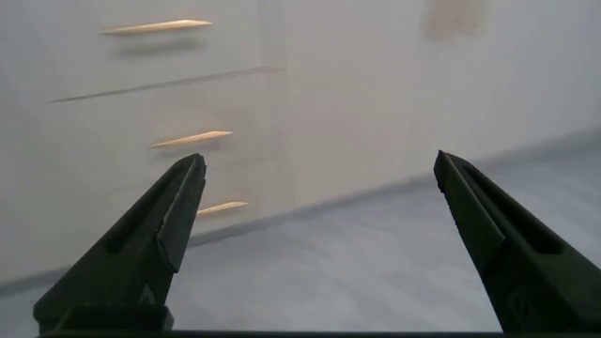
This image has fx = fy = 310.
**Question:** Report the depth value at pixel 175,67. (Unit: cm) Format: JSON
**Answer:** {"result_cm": 60.5}

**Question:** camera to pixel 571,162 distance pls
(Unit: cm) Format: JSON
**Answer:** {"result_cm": 108.4}

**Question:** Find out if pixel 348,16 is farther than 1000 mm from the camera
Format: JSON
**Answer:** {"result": false}

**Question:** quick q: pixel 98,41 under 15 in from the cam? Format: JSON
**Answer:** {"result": false}

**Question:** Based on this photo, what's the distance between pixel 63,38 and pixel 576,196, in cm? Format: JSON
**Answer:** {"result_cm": 141.2}

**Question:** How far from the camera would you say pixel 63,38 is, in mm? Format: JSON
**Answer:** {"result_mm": 515}

